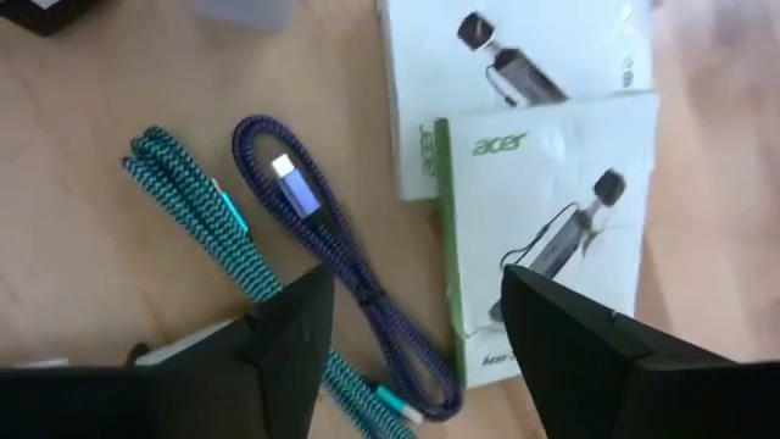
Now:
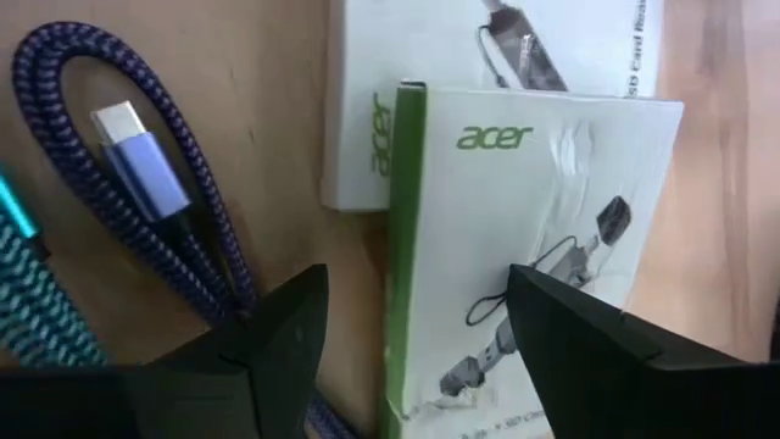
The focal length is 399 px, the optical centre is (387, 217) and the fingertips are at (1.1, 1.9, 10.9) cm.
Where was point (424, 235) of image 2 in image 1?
[460, 218]
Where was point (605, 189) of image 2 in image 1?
[597, 164]
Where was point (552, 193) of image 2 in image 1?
[551, 174]
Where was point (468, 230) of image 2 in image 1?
[490, 205]
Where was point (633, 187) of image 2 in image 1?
[624, 159]
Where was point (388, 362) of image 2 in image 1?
[449, 299]
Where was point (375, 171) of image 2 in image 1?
[426, 173]
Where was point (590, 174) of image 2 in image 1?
[580, 157]
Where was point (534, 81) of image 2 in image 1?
[536, 94]
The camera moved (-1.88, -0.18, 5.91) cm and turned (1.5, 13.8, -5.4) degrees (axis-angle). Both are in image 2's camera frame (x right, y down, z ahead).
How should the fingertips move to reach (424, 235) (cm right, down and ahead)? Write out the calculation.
Same point in image 1: (460, 218)
Lens distortion: small
With the camera's turn undone = (460, 218) rotated by (-1.5, -13.8, 5.4) degrees = (362, 231)
Disparity in x = 362 − 424 = -62 px
Pixels from centre = 362 − 387 = -25 px
Depth = (focal length × move right − pixels from centre × move ahead) / disparity = (399 × (-1.88) − (-25) × 5.91) / (-62) = (-750.12 − (-147.75)) / (-62) = -602.37 / (-62) = 9.7 cm
Right of the camera = (x − centre x) × depth / focal length = (424 − 387) × 9.7 / 399 = 0.9 cm
Down from the camera = (y − centre y) × depth / focal length = (235 − 217) × 9.7 / 399 = 0.4 cm
From the fingertips = (right, down, depth) − fingertips = (0.9, 0.4, 9.7) − (1.1, 1.9, 10.9) = (-0.2, -1.5, -1.2) cm
Would closing now pinch that exact spot? maybe
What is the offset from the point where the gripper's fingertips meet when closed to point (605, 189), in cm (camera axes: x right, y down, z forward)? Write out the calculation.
Same point in image 1: (597, 164)
Lens distortion: small
With the camera's turn undone = (597, 164) rotated by (-1.5, -13.8, 5.4) degrees = (489, 193)
Disparity in x = 489 − 605 = -116 px
Pixels from centre = 489 − 387 = 102 px
Depth = (focal length × move right − pixels from centre × move ahead) / disparity = (399 × (-1.88) − 102 × 5.91) / (-116) = (-750.12 − 602.82) / (-116) = -1352.94 / (-116) = 11.7 cm
Right of the camera = (x − centre x) × depth / focal length = (605 − 387) × 11.7 / 399 = 6.4 cm
Down from the camera = (y − centre y) × depth / focal length = (189 − 217) × 11.7 / 399 = -0.8 cm
From the fingertips = (right, down, depth) − fingertips = (6.4, -0.8, 11.7) − (1.1, 1.9, 10.9) = (5.3, -2.7, 0.8) cm
Would closing now pinch that exact spot? no
